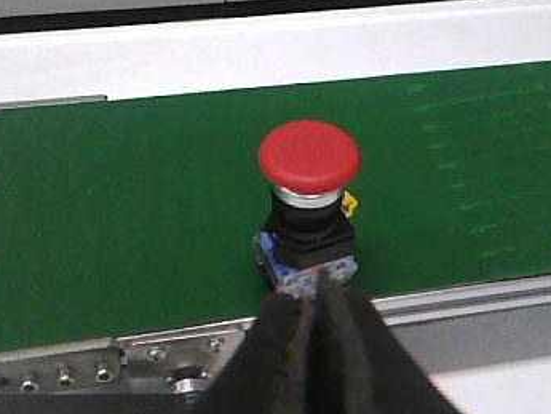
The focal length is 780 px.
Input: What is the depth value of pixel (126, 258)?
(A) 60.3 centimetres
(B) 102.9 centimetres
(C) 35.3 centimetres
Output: (C)
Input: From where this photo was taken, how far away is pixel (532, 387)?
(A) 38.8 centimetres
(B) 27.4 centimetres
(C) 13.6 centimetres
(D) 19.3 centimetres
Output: (A)
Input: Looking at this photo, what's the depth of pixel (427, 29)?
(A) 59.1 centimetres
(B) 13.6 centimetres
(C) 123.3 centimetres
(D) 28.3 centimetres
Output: (A)
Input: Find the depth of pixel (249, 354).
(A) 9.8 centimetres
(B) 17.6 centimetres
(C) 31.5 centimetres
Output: (A)
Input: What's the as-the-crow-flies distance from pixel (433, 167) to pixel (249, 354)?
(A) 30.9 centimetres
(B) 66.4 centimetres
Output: (A)
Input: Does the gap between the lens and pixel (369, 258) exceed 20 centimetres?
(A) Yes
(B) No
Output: (A)
